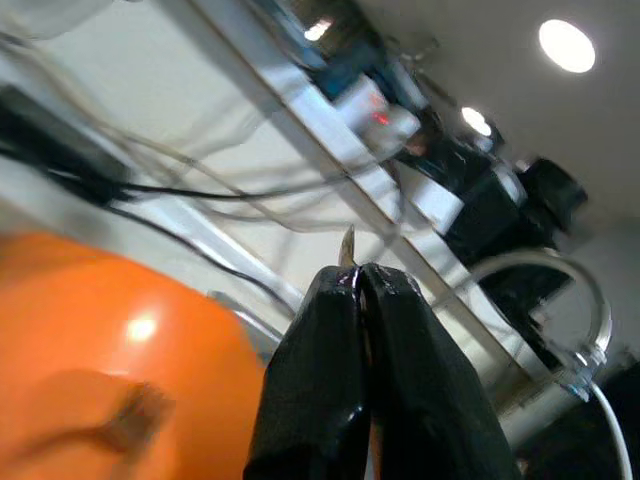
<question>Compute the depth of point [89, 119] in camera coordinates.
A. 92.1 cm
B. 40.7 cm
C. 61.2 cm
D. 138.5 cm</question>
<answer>B. 40.7 cm</answer>
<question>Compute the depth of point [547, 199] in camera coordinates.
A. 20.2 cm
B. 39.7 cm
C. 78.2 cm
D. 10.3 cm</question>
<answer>C. 78.2 cm</answer>
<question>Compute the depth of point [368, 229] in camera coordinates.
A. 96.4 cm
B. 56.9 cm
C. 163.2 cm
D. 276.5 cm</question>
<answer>B. 56.9 cm</answer>
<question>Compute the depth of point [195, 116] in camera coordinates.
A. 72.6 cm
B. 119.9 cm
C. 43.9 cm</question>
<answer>C. 43.9 cm</answer>
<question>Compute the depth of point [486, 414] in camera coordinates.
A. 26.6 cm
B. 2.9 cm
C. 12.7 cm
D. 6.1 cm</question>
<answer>D. 6.1 cm</answer>
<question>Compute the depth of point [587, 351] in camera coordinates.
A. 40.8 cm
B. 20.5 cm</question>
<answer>A. 40.8 cm</answer>
